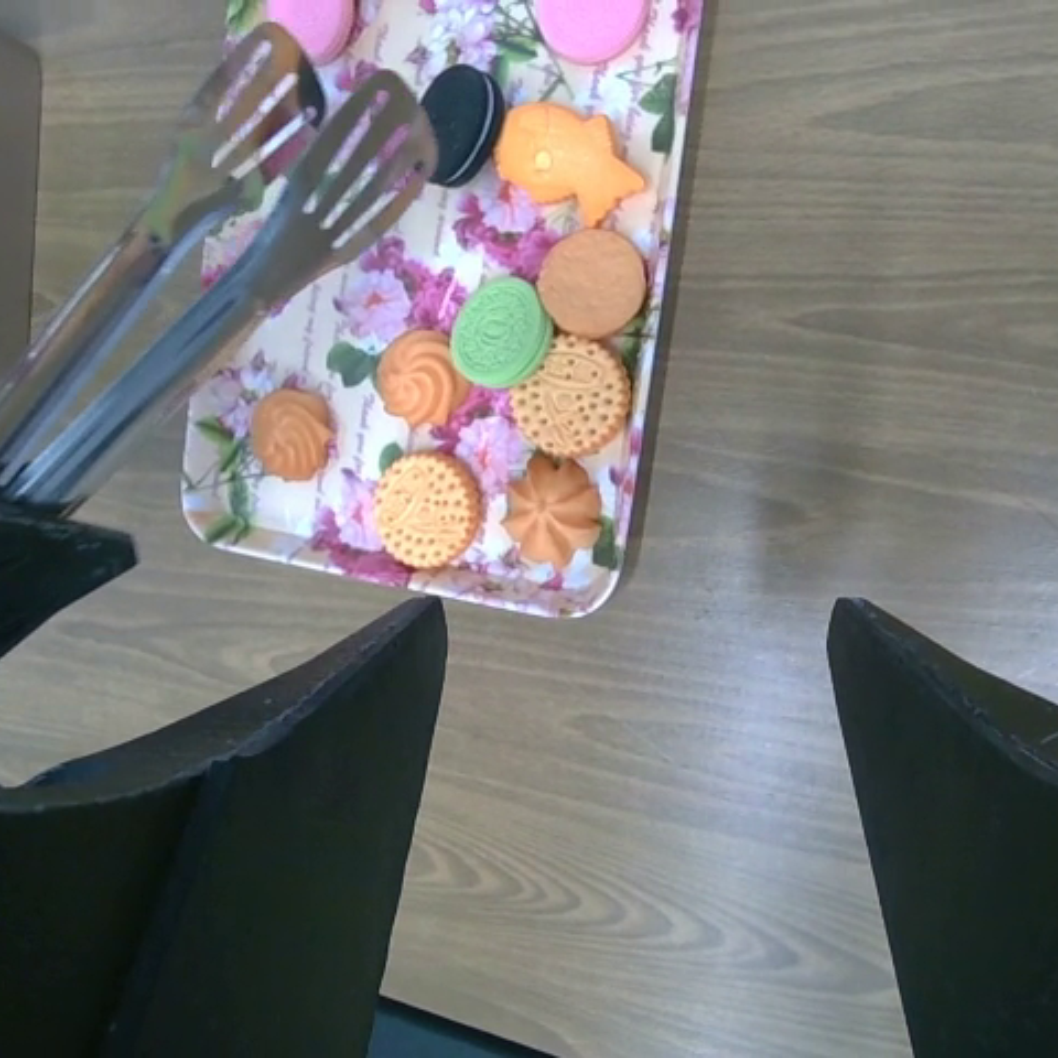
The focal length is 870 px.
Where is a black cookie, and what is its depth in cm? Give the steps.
Location: (459, 106)
Opposite edges: (459, 64), (472, 180)
Size in pixels = √((472 − 459)² + (180 − 64)²) = 117 px
Real size ≈ 4.4 cm
Distance = focal length × real size ÷ size in pixels = 870 × 4.4 ÷ 117 = 32.7 cm
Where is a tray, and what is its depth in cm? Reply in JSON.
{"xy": [497, 452], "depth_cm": 35.4}
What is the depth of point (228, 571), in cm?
40.4
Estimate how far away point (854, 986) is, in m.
0.326
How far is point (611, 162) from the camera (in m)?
0.325
